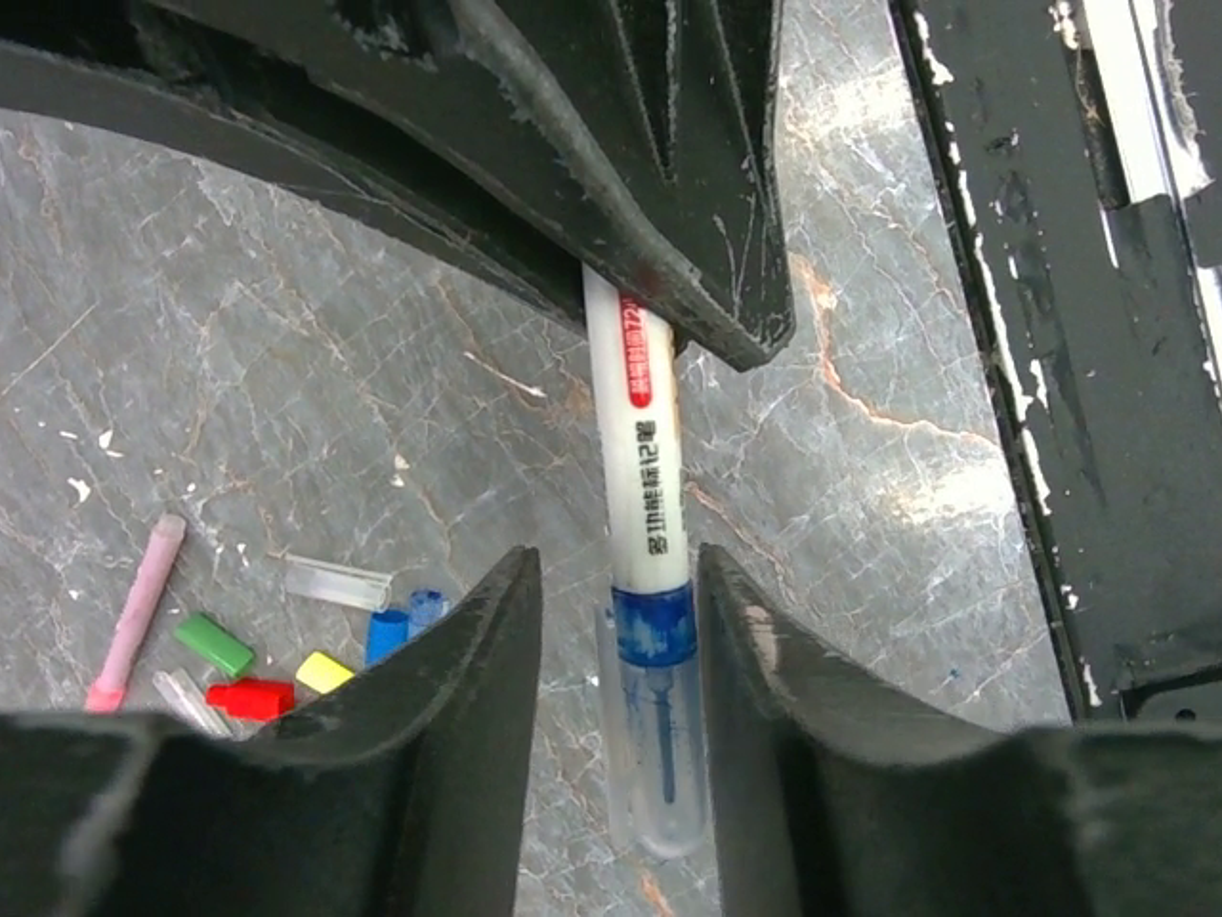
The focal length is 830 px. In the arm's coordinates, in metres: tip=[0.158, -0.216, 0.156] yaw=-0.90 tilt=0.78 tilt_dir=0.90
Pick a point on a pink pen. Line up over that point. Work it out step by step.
Pink pen: pixel (157, 574)
Spot straight below the gripper: (712, 461)
Gap right in the image ≈ -0.219 m
Gap up in the image ≈ -0.047 m
Image right, in the arm's axes = (cos(yaw), sin(yaw)) = (cos(-0.90), sin(-0.90)) = (0.622, -0.783)
Image up, in the arm's axes = (-sin(yaw), cos(yaw)) = (0.783, 0.622)
Move = gap right × image right + gap up × image up = -0.219 × (0.622, -0.783) + (-0.047) × (0.783, 0.622) = (-0.173, 0.142) m
Goal = tip + move = (0.158, -0.216) + (-0.173, 0.142) = (-0.015, -0.074) m
Length of the move = √((-0.173)² + 0.142²) = 0.224 m
Already lined up (within 0.02 m)? 0.224 ≥ 0.02, so no
